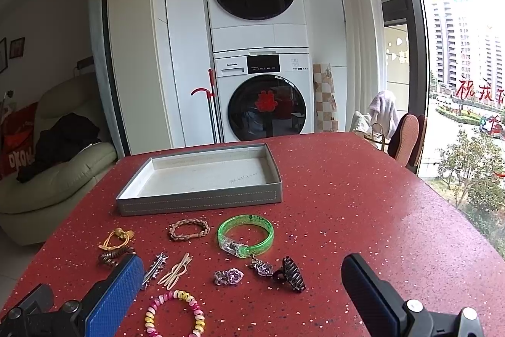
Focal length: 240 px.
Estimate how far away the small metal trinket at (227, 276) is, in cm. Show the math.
Physical span ≈ 3.2 cm
Opposite edges: (213, 276), (242, 276)
Apparent span = 242 - 213 = 29 px
Distance from the camera = focal length * physical span / apparent span = 240 * 3.2 / 29 = 26.5 cm
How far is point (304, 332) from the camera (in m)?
0.18
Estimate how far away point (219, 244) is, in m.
0.30
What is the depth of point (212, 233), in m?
0.33
